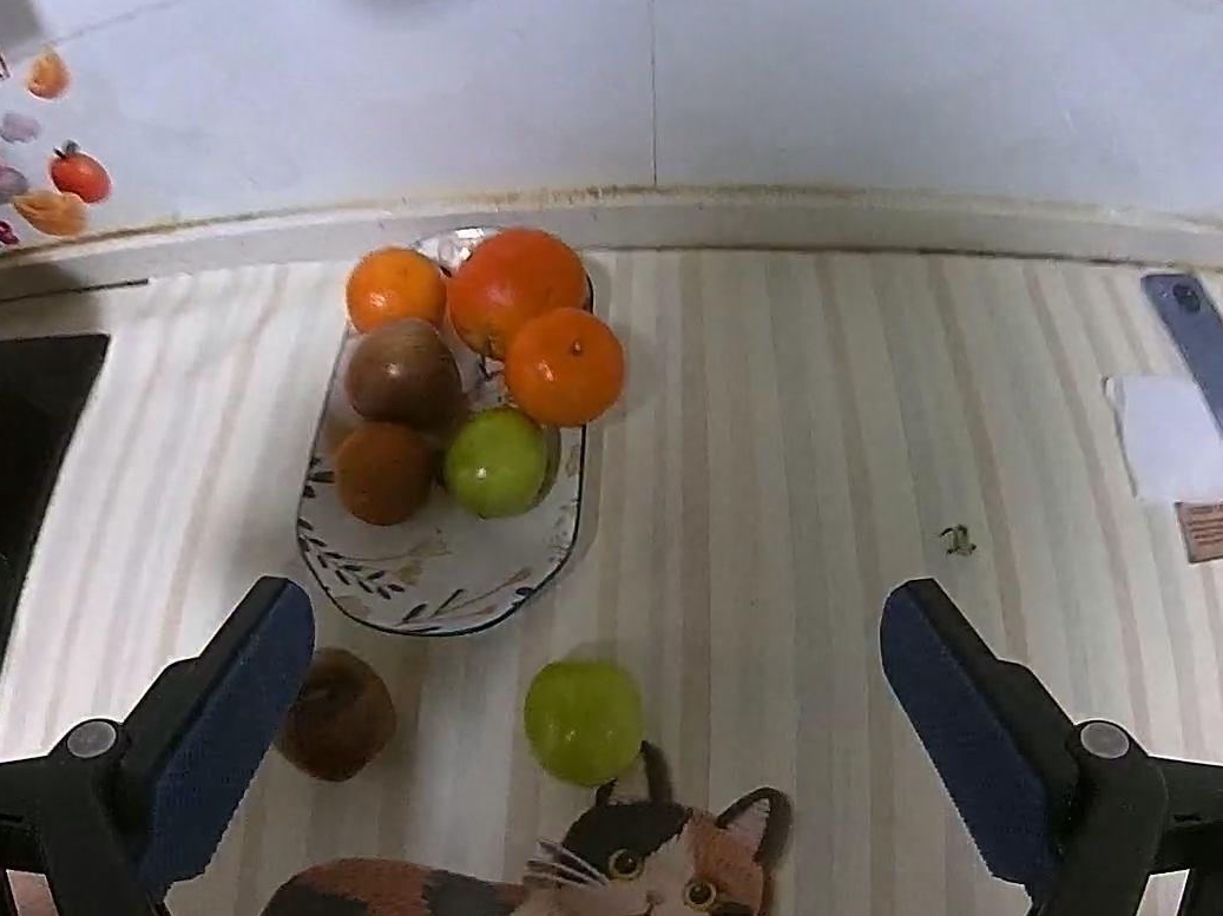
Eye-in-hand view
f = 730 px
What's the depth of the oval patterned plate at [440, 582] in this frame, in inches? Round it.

15 inches.

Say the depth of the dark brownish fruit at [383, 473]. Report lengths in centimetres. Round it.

36 centimetres.

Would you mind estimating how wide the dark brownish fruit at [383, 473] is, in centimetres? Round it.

5 centimetres.

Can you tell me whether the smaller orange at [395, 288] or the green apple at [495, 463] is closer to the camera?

The green apple.

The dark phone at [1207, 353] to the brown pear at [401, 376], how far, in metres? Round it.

0.57 metres.

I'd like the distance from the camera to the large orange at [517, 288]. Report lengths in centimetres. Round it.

40 centimetres.

